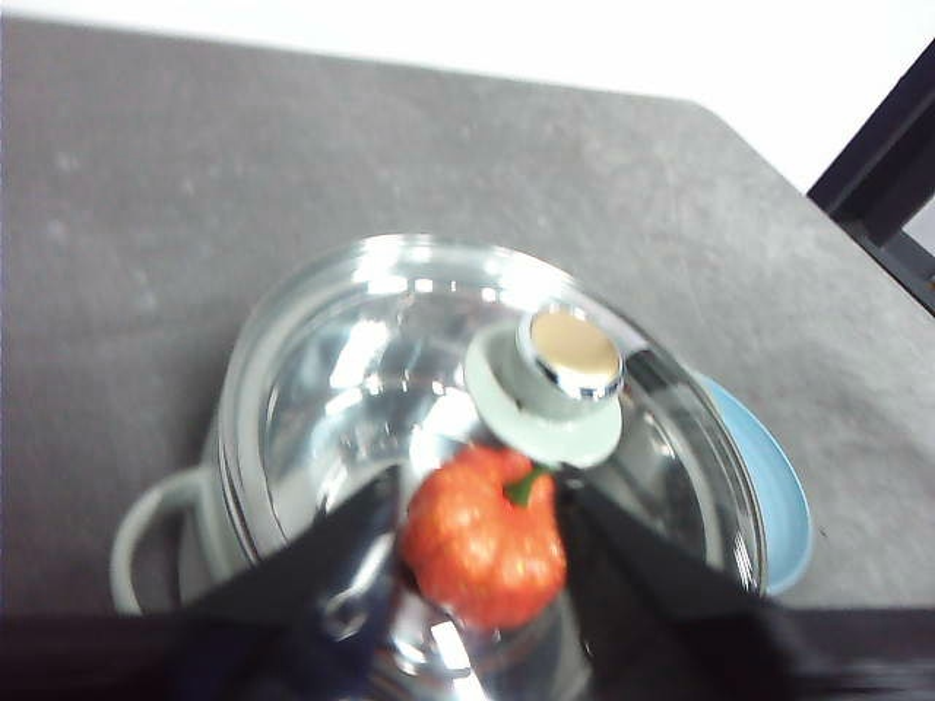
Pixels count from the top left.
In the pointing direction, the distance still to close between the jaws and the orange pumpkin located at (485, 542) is 127 millimetres.
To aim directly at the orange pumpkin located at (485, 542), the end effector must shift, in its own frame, down.
